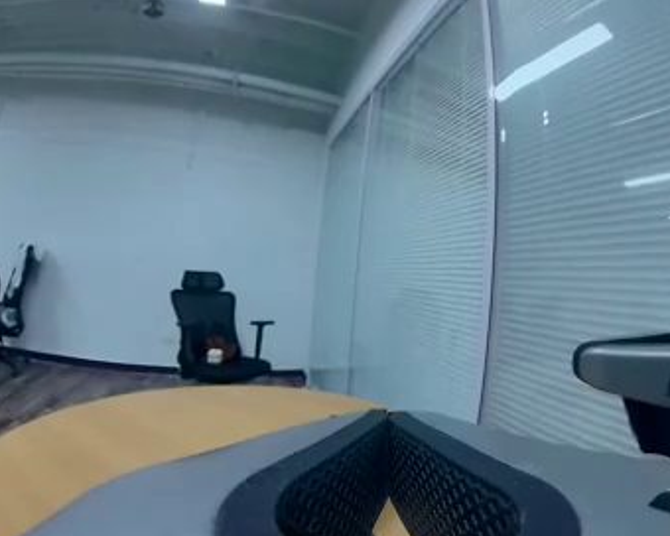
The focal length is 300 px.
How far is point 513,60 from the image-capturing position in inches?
26.89

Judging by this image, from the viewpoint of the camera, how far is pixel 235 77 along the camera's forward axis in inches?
89.98

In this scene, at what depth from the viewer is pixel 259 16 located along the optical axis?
220.0cm

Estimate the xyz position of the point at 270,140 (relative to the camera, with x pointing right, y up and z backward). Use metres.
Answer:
(-0.684, 1.315, -2.952)

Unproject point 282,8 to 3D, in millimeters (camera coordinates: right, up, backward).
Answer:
(-585, 2525, -2370)

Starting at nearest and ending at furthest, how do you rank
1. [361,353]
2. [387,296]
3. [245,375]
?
[387,296] < [361,353] < [245,375]

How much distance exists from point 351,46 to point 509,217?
8.984 ft

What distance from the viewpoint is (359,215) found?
1835 millimetres

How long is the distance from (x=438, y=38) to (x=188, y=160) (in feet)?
8.20

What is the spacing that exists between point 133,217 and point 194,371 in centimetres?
173.2

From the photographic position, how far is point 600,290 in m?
0.45

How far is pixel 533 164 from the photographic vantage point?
0.63 metres

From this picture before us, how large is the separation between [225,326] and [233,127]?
6.520 feet

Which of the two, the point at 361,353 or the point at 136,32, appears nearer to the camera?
the point at 361,353

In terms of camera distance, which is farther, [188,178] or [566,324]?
[188,178]

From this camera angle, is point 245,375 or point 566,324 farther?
point 245,375

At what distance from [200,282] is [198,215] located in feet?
2.57

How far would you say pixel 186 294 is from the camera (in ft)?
7.24

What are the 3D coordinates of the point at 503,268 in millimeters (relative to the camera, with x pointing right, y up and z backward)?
(448, -3, -714)

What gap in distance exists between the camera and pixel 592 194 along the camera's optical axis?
0.48 meters

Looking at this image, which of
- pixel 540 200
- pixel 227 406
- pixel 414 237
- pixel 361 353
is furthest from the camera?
pixel 361 353

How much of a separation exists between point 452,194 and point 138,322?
292.2cm

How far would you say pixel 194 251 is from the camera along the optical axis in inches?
108.29
